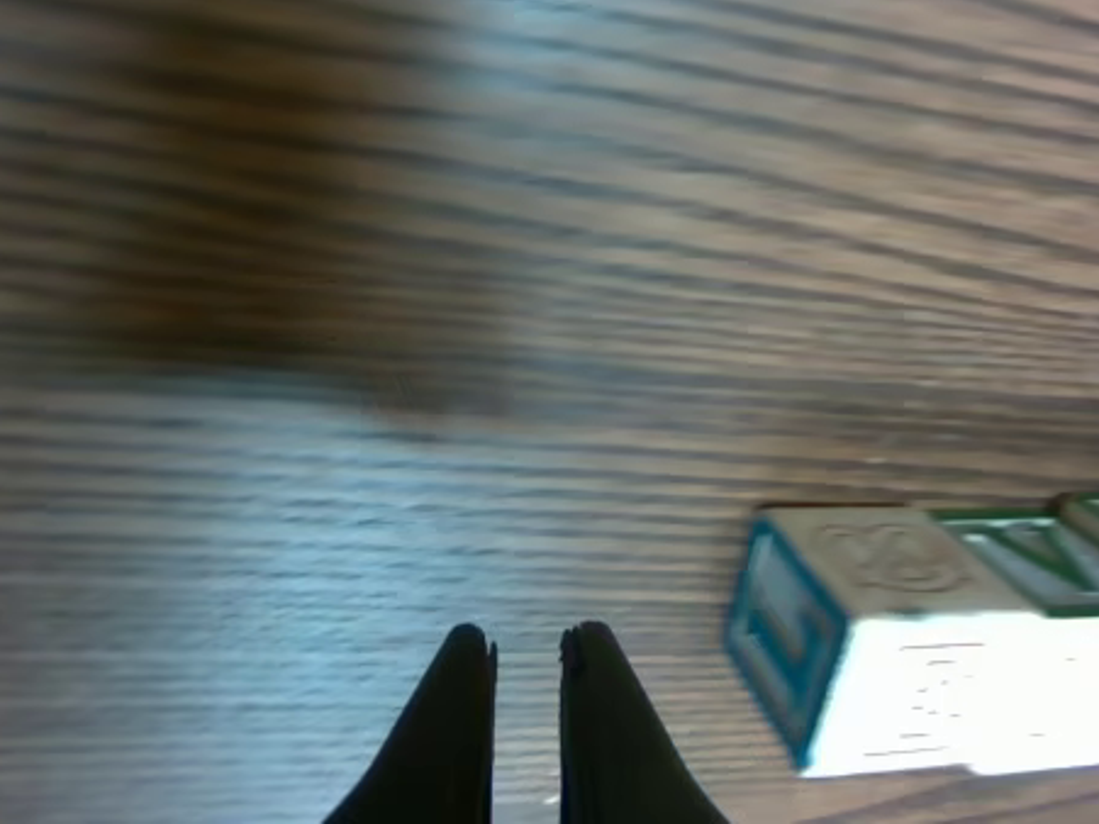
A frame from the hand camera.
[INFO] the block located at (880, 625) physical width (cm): 4.4
